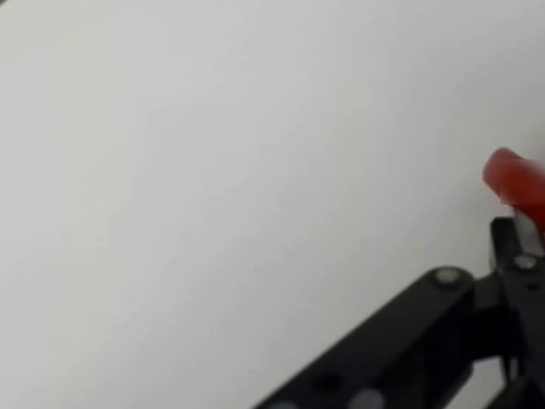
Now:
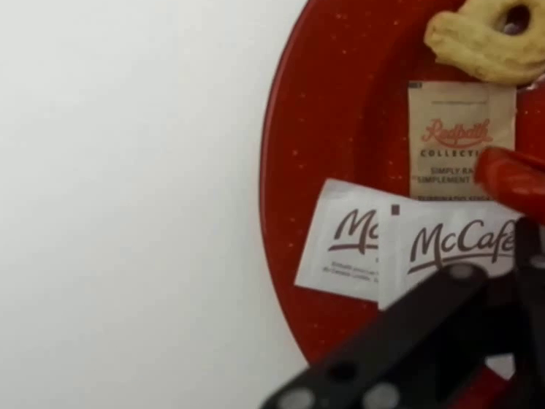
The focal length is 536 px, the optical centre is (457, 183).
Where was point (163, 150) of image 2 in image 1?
out of view
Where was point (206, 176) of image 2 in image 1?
out of view
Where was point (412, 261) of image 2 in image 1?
out of view
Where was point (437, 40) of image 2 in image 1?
out of view
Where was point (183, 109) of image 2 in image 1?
out of view
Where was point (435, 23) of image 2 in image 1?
out of view
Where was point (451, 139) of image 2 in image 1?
out of view
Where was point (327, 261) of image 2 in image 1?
out of view
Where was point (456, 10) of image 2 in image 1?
out of view
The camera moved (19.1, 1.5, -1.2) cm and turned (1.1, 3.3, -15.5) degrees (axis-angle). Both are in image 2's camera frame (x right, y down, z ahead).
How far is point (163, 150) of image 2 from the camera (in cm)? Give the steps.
In image 1: out of view, so can't triangulate
Depth by eye ≈ 21.9 cm
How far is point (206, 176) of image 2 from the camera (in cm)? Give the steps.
In image 1: out of view, so can't triangulate
Depth by eye ≈ 22.0 cm
